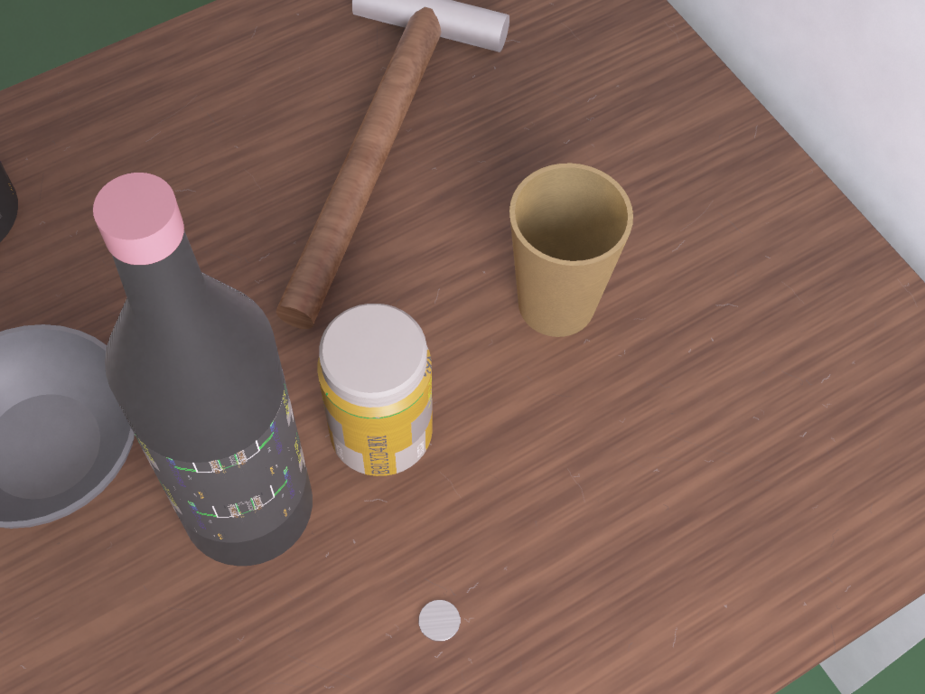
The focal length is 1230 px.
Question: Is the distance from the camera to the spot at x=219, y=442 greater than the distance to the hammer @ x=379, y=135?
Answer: Nope

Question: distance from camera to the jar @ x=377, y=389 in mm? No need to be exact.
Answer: 634 mm

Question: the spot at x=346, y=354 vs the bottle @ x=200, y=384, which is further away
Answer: The spot at x=346, y=354

